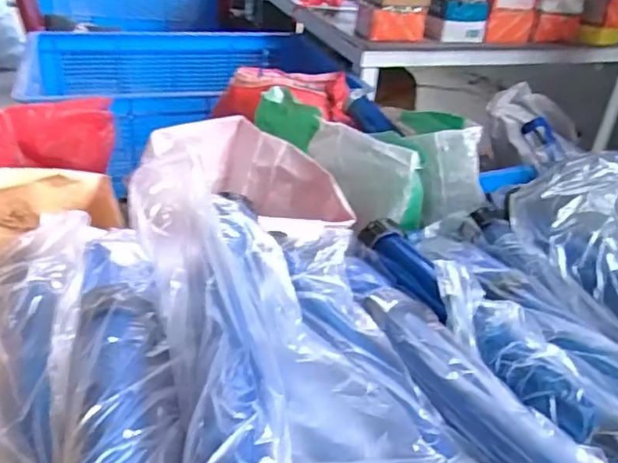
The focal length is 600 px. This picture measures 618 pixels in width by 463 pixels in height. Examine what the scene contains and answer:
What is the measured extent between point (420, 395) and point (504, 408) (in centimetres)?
6.9

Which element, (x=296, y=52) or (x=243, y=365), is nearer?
(x=243, y=365)

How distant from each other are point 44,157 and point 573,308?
36.45 inches

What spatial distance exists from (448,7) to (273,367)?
50.66 inches

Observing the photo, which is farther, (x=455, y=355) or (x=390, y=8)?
(x=390, y=8)

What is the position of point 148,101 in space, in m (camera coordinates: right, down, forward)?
(-0.344, -0.277, 1.265)

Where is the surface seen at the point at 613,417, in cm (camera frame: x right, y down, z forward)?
(25.0, 15.3, 49.6)

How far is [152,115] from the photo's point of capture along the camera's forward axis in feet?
4.189

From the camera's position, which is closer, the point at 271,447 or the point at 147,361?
the point at 271,447

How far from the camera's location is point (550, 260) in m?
0.738

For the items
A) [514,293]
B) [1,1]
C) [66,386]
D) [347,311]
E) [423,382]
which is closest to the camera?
[66,386]

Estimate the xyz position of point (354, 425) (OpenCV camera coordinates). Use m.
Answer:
(0.034, 0.146, 0.448)

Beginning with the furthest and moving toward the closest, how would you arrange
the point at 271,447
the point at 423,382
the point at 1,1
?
1. the point at 1,1
2. the point at 423,382
3. the point at 271,447

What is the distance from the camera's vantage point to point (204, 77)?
5.542 feet

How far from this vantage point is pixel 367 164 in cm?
87.0

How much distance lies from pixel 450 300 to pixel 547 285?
0.627ft

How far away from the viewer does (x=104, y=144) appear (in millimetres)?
1191

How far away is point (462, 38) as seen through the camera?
1564mm

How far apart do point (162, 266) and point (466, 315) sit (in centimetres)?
30.9

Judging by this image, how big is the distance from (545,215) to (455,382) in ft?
1.042

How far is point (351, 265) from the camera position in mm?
733

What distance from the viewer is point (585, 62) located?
5.872 ft

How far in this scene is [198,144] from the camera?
931 millimetres
